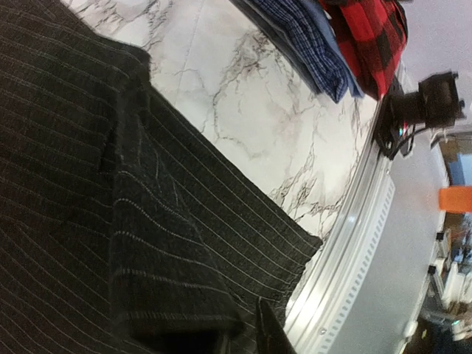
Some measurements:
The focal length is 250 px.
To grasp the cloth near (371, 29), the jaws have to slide right.
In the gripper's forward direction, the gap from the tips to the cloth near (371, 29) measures 156 mm.
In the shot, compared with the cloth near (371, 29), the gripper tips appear lower.
